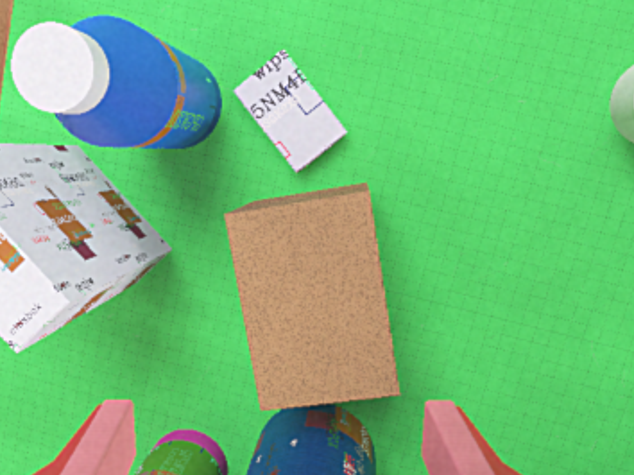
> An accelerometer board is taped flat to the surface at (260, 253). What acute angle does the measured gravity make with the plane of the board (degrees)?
90 degrees.
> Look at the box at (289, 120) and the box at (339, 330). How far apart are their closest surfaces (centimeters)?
1.2 cm.
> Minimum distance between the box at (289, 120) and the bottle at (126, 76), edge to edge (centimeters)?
0.9 cm.
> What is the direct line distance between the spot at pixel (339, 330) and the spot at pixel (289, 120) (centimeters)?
12.5 cm.
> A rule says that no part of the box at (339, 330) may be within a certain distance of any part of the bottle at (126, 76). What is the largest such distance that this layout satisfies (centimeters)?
4.6 cm.
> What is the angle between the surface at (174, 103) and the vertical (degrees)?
0 degrees.
